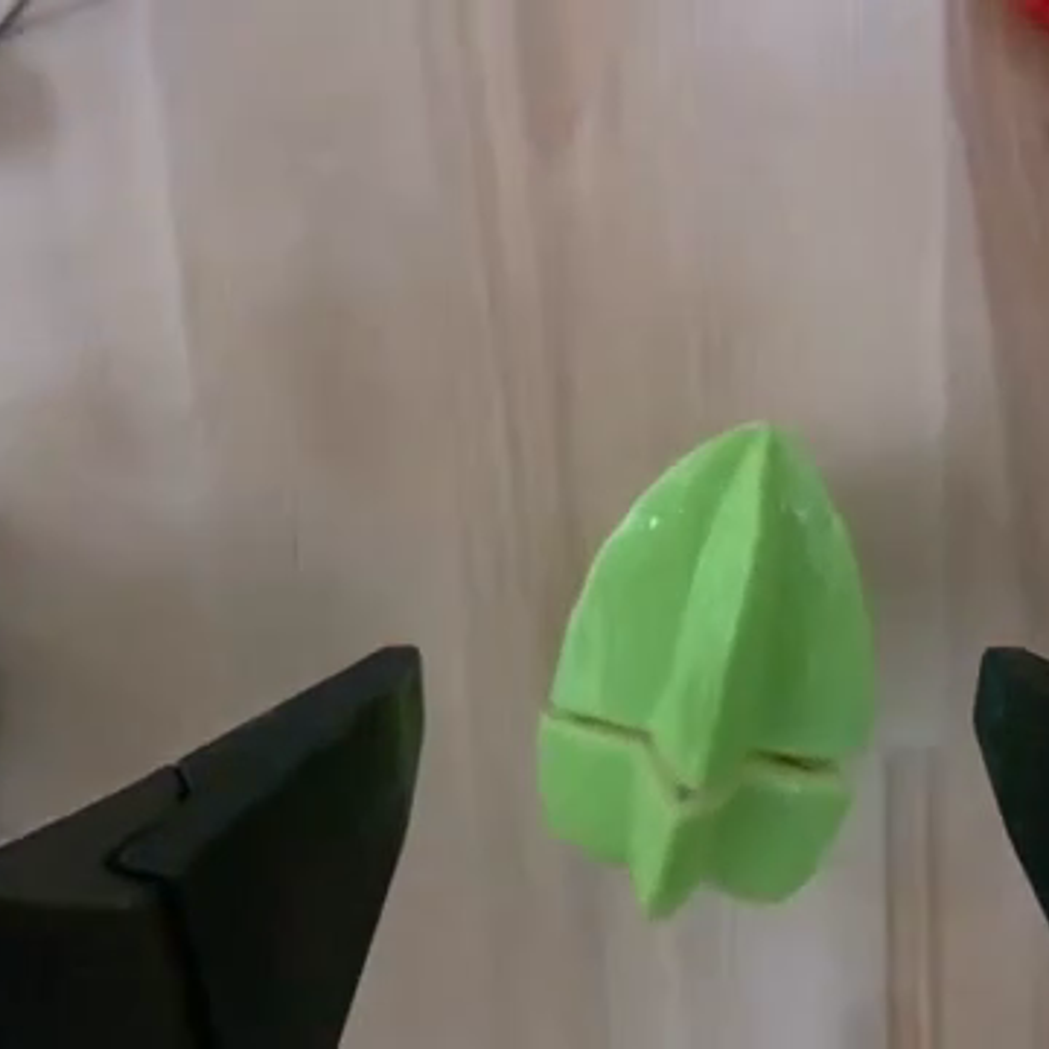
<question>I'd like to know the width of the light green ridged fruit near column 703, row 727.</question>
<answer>~0.048m.</answer>
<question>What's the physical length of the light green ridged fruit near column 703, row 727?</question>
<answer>~0.074m.</answer>
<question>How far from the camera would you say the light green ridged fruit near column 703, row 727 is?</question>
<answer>~0.137m.</answer>
